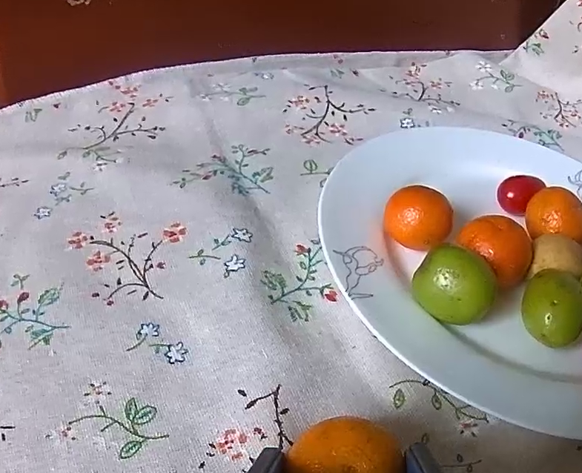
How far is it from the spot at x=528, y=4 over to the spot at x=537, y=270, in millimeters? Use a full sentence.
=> The vector from the spot at x=528, y=4 to the spot at x=537, y=270 has a length of 293 millimeters.
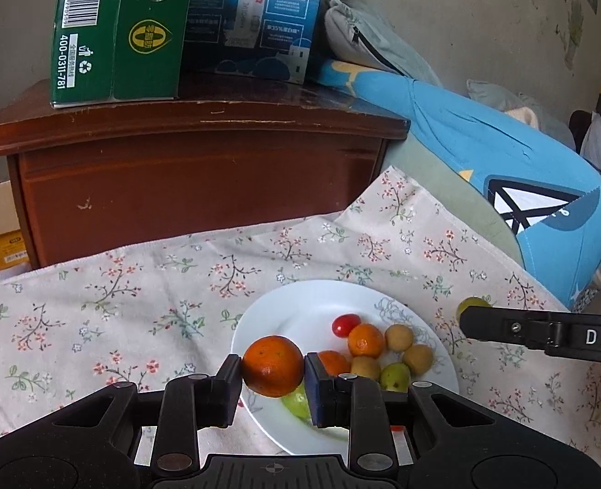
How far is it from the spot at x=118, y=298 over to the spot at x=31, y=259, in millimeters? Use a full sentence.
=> The vector from the spot at x=118, y=298 to the spot at x=31, y=259 has a length of 118 millimeters.
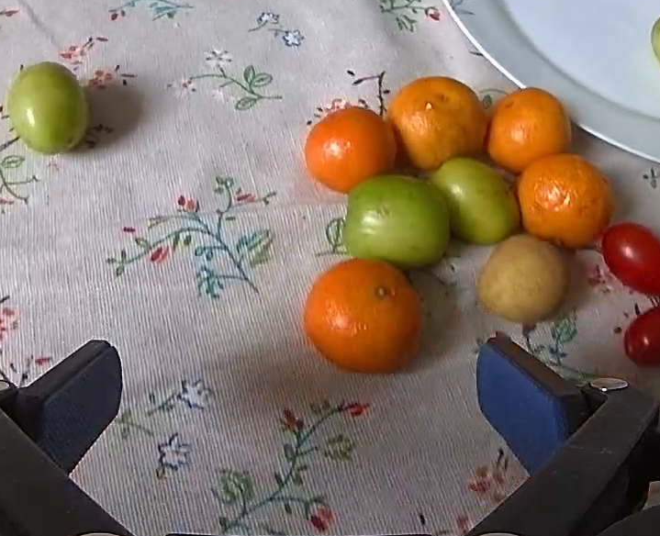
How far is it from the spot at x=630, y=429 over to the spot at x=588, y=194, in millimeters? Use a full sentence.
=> The vector from the spot at x=630, y=429 to the spot at x=588, y=194 has a length of 138 millimeters.
